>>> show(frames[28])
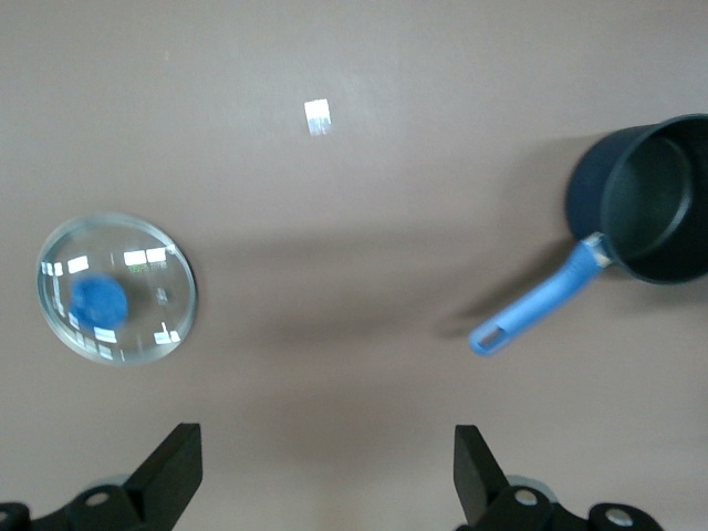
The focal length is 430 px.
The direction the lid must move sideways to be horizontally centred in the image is right.
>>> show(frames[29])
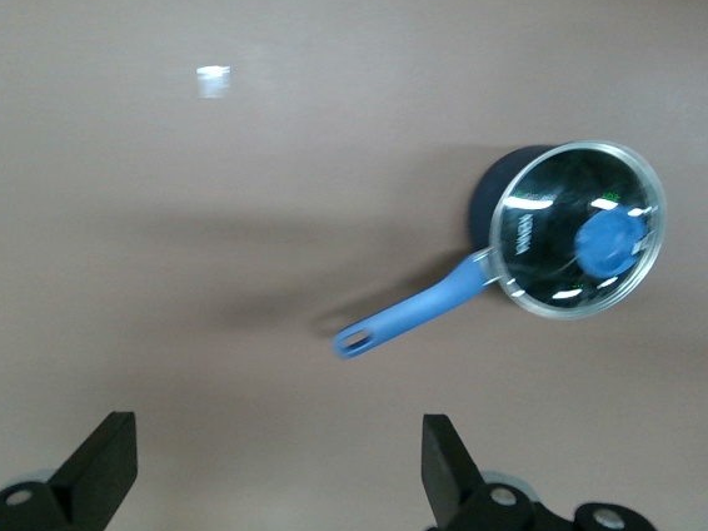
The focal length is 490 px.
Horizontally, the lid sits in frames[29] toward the right.
